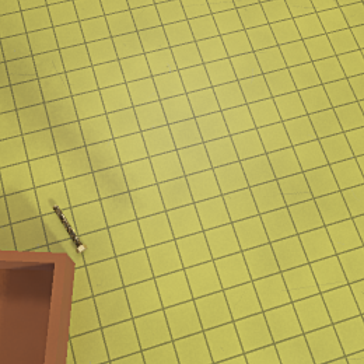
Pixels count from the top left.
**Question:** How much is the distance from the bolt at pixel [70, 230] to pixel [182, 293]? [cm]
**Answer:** Approx. 5.8cm

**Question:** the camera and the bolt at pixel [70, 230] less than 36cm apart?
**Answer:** Yes

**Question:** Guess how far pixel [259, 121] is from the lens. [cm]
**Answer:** Approx. 25.2cm

